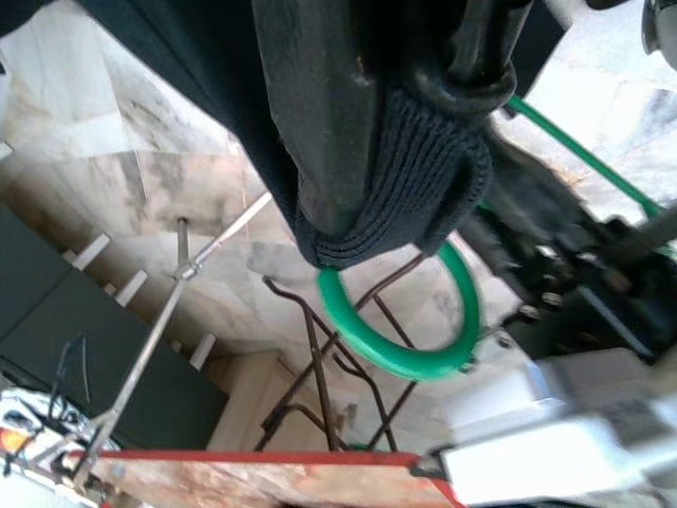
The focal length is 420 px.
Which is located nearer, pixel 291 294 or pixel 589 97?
pixel 589 97

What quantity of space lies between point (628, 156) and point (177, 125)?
1.08m

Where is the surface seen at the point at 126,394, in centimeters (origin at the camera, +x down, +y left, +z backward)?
(26.8, 42.6, -85.7)

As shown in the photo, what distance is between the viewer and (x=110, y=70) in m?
1.05

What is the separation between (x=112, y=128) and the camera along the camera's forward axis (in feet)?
3.85

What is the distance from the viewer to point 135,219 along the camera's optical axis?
4.656 ft

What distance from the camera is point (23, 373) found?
1.13 metres

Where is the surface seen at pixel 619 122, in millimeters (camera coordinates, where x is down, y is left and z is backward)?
(-293, -592, -882)

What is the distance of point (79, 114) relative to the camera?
46.17 inches

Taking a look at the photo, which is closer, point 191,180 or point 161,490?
point 161,490

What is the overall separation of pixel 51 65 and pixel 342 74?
1342mm

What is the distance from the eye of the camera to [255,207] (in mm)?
1082

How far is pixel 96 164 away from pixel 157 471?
91.3 cm

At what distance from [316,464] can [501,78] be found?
658 millimetres

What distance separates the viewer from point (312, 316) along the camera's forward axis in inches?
51.11

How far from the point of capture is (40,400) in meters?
1.15

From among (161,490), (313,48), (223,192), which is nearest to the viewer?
(313,48)

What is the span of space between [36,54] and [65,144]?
26.2 centimetres

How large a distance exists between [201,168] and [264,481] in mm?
823

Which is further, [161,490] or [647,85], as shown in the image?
[161,490]

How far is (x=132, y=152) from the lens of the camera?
1.22 m

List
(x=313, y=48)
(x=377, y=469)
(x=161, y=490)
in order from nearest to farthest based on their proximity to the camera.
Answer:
(x=313, y=48)
(x=377, y=469)
(x=161, y=490)

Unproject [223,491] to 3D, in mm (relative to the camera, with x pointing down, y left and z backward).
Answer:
(466, 230, -860)
